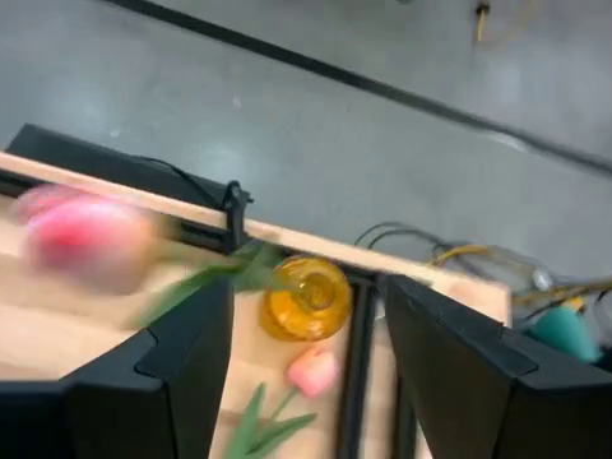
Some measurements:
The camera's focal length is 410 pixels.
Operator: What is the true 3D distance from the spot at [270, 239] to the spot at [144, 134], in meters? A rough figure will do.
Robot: Approximately 1.11 m.
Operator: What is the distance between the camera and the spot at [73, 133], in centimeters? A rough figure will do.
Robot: About 128 cm from the camera.
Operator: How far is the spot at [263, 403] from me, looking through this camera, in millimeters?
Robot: Depth: 377 mm.
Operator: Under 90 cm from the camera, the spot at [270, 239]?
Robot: yes
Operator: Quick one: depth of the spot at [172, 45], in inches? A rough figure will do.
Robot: That's 59 in.
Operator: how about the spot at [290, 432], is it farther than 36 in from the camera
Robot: no
